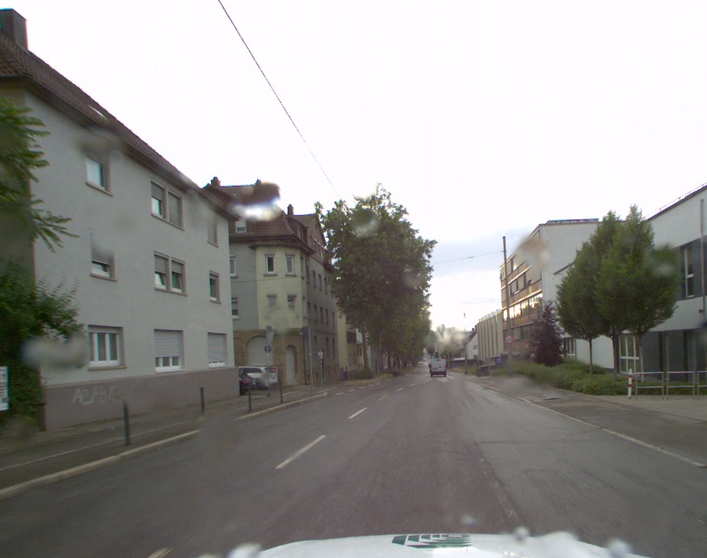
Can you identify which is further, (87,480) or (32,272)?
(32,272)

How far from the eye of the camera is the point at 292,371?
127 feet

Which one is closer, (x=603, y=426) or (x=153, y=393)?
(x=603, y=426)

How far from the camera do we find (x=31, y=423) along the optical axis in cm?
1340

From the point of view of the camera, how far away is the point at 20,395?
13167mm

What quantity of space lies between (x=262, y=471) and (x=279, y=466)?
0.36 m

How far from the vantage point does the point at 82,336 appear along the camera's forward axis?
1328cm

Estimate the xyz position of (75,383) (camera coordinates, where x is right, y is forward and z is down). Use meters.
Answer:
(-7.89, 14.84, 3.09)

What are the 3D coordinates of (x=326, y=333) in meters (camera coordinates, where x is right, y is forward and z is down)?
(-2.42, 49.54, 5.62)

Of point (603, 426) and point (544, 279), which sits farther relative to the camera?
point (544, 279)

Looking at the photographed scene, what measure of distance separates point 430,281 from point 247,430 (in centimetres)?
3069

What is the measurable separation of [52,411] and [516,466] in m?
12.9

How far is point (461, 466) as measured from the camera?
20.0ft

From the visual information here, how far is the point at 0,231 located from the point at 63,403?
4.65 meters

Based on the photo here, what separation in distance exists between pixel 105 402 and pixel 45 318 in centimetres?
367

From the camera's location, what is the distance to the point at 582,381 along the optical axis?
17535 millimetres

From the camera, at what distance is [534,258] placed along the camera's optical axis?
5279cm

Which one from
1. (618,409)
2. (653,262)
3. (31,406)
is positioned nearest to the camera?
(618,409)

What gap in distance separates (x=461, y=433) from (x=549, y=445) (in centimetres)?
200

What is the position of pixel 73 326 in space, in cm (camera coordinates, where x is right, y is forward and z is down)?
(-696, 1323, 129)

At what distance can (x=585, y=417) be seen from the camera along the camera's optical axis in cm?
1054

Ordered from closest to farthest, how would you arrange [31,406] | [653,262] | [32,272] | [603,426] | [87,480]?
[87,480]
[603,426]
[31,406]
[32,272]
[653,262]

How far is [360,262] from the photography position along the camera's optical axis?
36724 mm
